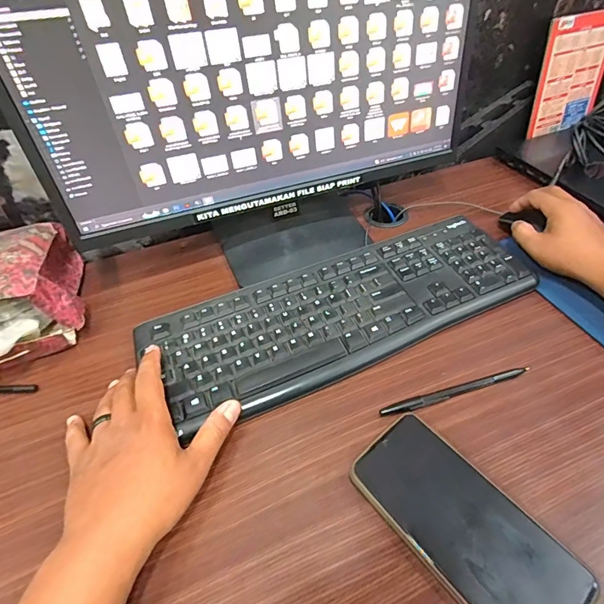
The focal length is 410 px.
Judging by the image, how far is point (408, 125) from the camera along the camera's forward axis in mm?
501

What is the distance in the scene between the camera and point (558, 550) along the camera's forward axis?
0.292 meters

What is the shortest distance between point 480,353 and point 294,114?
0.330 meters

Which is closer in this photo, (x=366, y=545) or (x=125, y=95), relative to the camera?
(x=366, y=545)

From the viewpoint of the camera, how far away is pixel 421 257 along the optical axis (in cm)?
49.2

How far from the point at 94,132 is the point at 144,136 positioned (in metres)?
0.045

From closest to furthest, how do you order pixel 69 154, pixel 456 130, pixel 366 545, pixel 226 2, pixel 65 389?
1. pixel 366 545
2. pixel 226 2
3. pixel 69 154
4. pixel 65 389
5. pixel 456 130

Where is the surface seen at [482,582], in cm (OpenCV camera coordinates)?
(12.1, 18.3, 28.8)

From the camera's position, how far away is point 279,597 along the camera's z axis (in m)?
0.306

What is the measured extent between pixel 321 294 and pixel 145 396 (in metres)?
0.203

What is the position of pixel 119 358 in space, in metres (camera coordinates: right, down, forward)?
(-0.194, 0.057, 0.469)

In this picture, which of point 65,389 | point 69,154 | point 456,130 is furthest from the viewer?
point 456,130

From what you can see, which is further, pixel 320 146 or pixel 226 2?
pixel 320 146

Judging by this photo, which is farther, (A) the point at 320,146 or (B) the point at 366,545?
(A) the point at 320,146

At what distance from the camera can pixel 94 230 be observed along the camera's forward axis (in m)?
0.462

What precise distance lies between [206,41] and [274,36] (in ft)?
0.225

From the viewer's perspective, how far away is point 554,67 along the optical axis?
0.607 m

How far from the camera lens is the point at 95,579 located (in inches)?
11.00

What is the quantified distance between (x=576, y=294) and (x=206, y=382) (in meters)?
0.413

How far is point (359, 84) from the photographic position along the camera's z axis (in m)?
0.446

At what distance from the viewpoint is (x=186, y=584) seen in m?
0.321

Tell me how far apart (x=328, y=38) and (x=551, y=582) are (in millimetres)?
498

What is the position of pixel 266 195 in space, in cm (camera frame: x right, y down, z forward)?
(-4.3, -13.5, 50.1)
